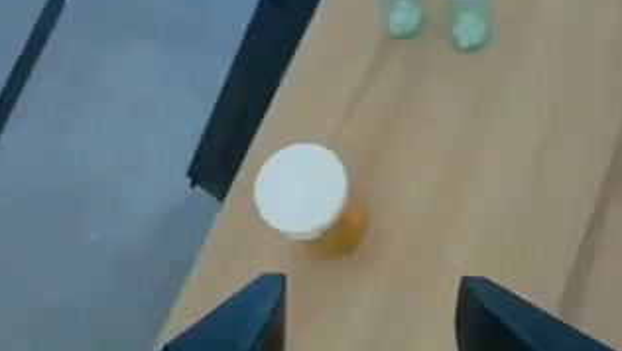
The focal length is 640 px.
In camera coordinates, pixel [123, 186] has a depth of 137.5 centimetres.
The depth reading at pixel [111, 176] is 139.2 centimetres.
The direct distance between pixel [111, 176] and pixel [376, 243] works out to 114.4 centimetres.
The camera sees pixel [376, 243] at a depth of 35.0 centimetres.
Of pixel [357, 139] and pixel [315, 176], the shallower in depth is pixel [315, 176].
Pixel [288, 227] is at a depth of 29.9 centimetres.
